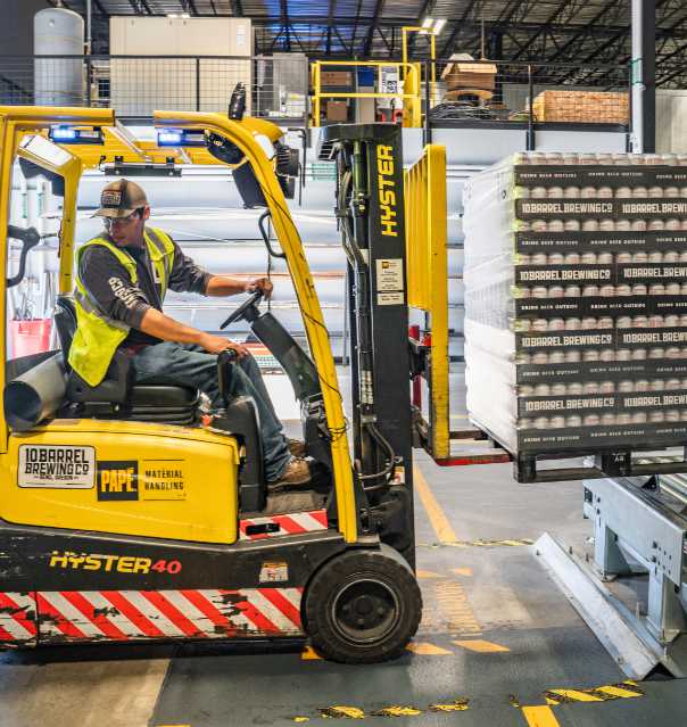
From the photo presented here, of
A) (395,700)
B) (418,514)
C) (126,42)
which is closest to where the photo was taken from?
(395,700)

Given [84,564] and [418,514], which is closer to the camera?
[84,564]

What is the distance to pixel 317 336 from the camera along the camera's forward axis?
362 centimetres

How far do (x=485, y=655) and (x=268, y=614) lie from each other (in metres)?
1.10

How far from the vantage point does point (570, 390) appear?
372cm

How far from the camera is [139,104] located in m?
12.4

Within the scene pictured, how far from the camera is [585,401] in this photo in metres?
3.74

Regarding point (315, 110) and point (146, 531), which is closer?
point (146, 531)

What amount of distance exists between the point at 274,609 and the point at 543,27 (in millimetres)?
21684

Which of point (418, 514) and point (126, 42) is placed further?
point (126, 42)

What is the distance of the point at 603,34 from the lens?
2269cm

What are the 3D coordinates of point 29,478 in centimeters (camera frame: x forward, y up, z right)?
(363, -51, -140)

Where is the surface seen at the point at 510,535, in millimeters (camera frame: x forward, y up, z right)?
(5945, -1257, 1219)

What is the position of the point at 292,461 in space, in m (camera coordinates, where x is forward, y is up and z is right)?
(4.15, -0.50, -0.26)

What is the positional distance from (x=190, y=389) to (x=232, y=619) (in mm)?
1081

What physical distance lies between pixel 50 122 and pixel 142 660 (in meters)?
2.55

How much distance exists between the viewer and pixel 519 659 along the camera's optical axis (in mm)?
3949

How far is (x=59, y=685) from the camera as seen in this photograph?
12.2 ft

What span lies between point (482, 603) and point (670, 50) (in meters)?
25.4

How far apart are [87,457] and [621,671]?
2.67 m

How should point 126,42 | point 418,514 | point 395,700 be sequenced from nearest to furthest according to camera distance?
1. point 395,700
2. point 418,514
3. point 126,42

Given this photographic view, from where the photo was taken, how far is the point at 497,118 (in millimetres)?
14008

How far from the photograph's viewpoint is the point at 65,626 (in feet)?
12.1
